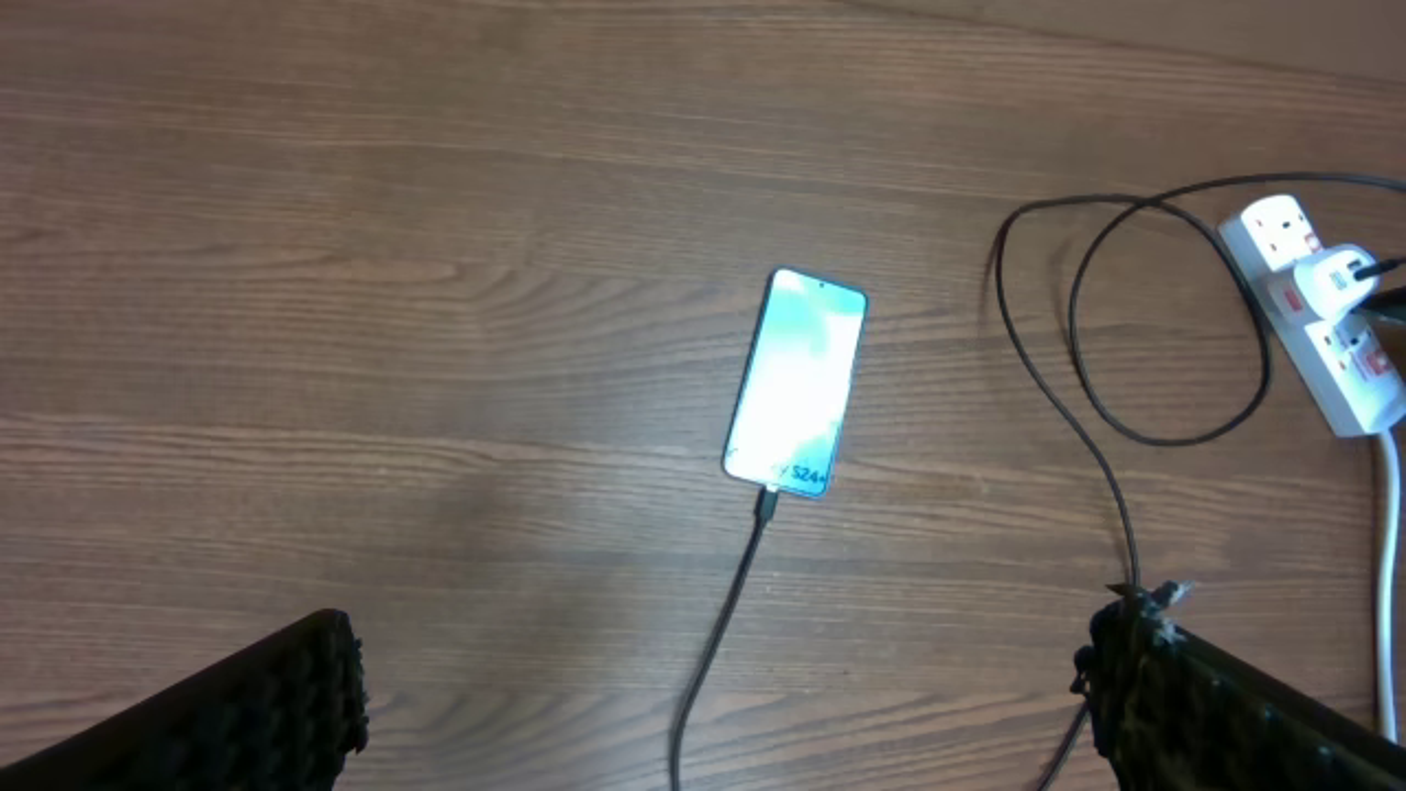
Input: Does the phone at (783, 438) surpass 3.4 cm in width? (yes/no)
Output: yes
